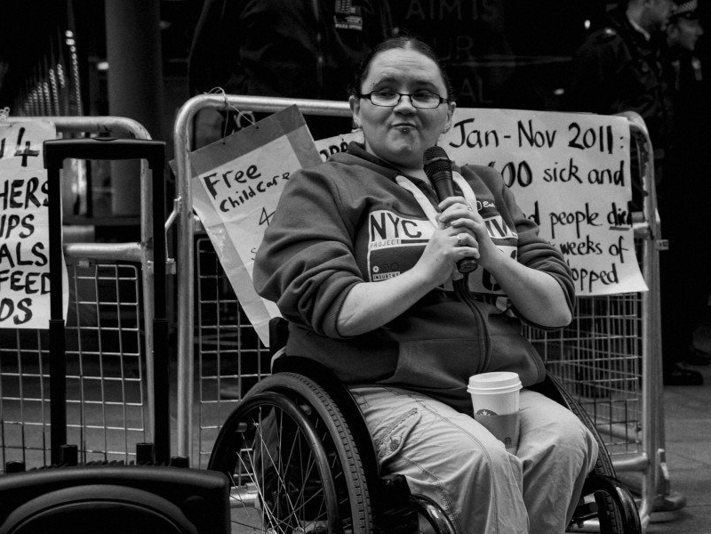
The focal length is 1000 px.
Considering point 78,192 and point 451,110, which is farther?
point 78,192

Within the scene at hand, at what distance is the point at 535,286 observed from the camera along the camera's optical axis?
2458mm

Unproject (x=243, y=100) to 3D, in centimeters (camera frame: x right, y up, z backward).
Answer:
(-36, 53, -318)

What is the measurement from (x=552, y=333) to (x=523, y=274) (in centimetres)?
158

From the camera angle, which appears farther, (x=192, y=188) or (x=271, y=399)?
(x=192, y=188)

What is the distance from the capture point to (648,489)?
349cm

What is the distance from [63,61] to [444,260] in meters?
6.11

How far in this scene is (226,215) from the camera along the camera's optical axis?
10.2 ft

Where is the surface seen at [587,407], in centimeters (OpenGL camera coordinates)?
(100, -60, -431)

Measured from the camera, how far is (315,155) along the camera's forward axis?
10.5 ft

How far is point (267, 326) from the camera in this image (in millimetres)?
3098

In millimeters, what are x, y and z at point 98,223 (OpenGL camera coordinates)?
(-1765, 296, -6907)

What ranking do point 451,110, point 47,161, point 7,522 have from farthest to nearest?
point 451,110 → point 47,161 → point 7,522

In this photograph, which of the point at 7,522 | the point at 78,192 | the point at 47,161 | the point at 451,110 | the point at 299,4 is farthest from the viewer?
the point at 78,192

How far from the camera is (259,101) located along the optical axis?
3.20 metres

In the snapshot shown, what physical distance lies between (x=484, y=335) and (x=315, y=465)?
1.68 ft

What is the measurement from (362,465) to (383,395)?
244 millimetres

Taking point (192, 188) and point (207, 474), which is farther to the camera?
point (192, 188)

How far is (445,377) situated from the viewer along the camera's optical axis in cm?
238

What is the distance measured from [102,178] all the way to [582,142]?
4.99 m

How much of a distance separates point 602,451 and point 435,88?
3.31ft

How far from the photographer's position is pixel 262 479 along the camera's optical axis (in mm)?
2522

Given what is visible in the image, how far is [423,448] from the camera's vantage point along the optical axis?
7.25 feet
